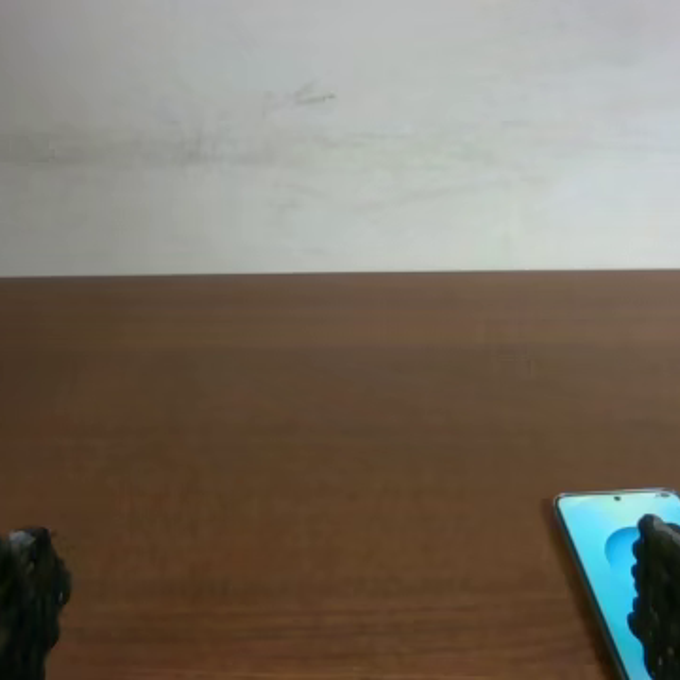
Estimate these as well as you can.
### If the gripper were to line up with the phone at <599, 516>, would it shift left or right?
right

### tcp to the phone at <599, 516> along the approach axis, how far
17.7 cm

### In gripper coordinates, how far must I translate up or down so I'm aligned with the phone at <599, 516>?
down: 15.2 cm

